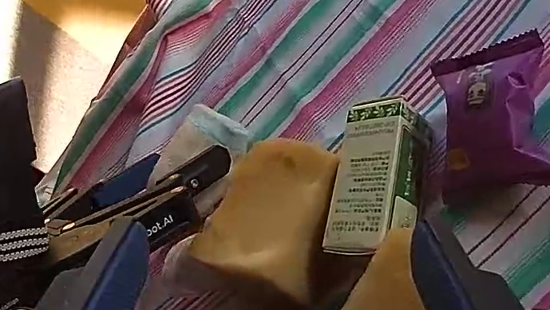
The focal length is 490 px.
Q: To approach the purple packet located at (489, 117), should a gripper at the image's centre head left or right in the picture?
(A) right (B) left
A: A
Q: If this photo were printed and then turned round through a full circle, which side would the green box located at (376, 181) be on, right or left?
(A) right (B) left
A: A
